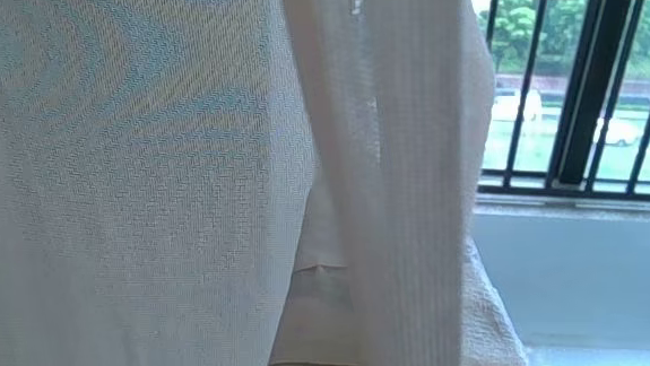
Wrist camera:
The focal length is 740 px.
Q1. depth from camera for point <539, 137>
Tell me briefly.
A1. About 2.07 m.

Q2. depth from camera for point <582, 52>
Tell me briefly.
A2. About 1.94 m.

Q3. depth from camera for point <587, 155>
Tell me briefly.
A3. About 2.09 m.

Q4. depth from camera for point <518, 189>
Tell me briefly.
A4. About 2.14 m.

